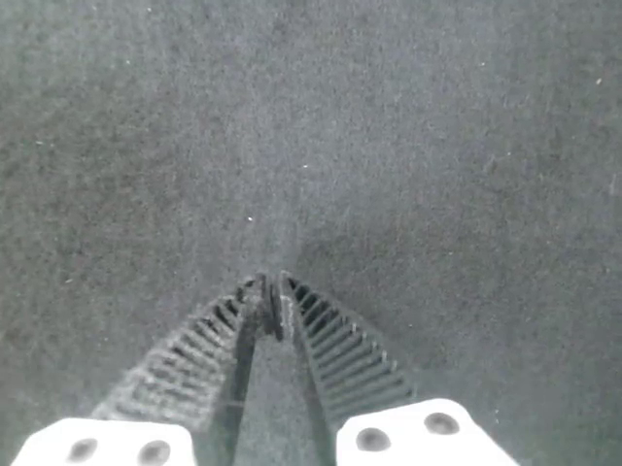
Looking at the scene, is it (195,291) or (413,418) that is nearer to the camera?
(413,418)

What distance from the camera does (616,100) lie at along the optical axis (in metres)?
0.14

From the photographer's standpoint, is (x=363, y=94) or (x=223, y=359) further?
(x=363, y=94)

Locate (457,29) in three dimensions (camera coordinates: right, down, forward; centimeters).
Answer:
(4.9, -6.3, 14.2)

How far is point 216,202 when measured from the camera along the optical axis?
0.15 meters

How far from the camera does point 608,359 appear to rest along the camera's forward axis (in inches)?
5.80

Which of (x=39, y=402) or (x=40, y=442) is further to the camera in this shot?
(x=39, y=402)

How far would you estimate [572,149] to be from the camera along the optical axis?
0.472 ft

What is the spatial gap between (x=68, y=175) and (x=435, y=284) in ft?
0.41

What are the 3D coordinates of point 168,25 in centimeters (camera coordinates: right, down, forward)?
(-4.4, -6.5, 14.3)

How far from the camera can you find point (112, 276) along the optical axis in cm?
14.7

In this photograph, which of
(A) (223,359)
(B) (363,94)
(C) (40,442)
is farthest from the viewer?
(B) (363,94)

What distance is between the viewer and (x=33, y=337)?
149 mm

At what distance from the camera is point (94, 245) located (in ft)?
0.48

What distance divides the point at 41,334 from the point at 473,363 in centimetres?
14.5

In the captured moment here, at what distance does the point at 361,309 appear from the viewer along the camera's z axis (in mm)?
147

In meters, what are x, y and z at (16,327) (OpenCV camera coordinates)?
(-0.097, 0.034, 0.149)

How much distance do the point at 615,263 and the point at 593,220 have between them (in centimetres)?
1.6

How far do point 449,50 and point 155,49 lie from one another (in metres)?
0.10

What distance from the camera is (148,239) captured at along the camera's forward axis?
0.15 metres

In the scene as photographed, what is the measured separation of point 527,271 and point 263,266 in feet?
0.28

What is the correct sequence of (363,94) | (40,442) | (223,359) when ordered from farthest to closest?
1. (363,94)
2. (223,359)
3. (40,442)

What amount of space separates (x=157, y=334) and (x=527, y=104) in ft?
0.47
